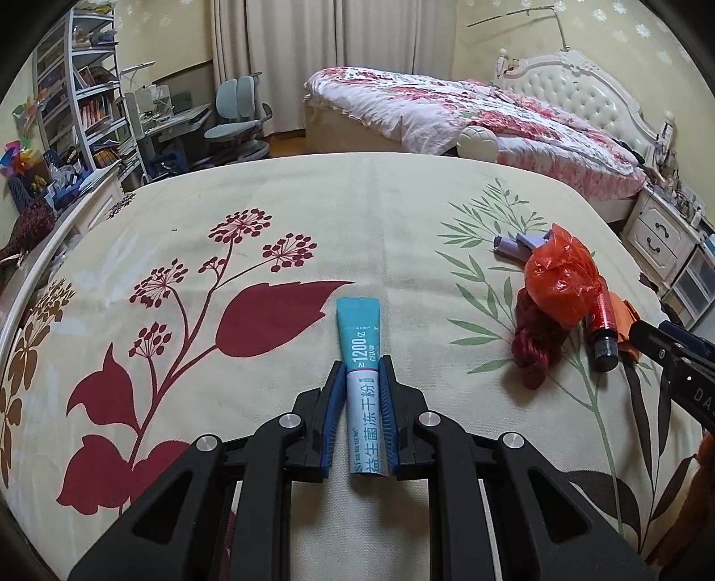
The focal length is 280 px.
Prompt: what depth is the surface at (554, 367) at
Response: About 12.7 cm

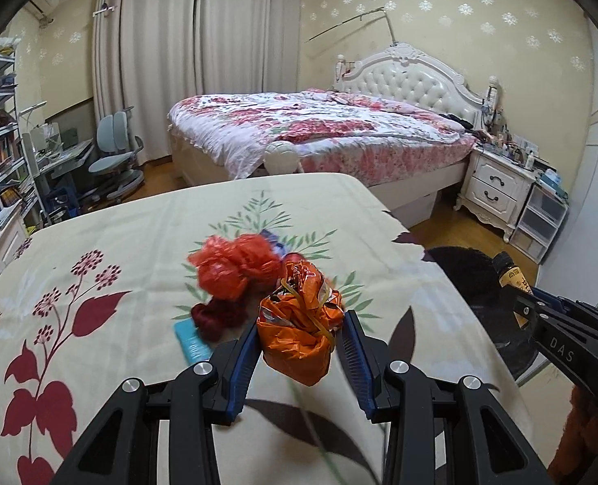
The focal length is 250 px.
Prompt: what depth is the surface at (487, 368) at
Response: About 16.3 cm

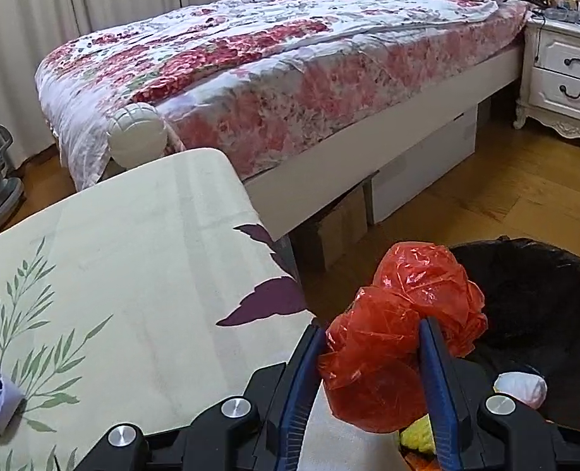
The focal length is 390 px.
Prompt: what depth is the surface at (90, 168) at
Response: About 57.9 cm

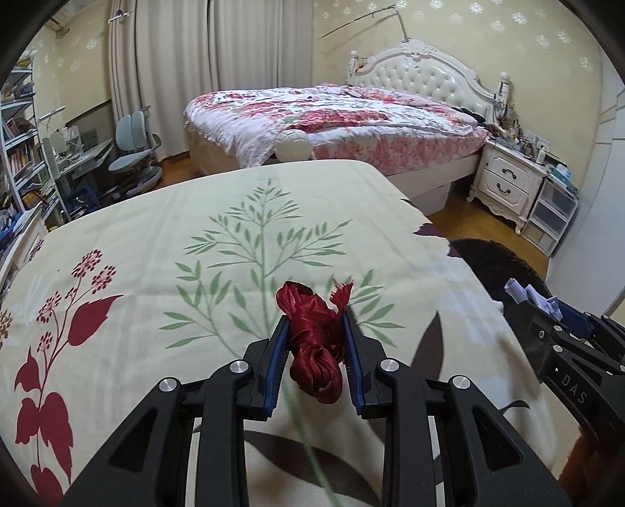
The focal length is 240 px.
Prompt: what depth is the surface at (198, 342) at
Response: About 15.2 cm

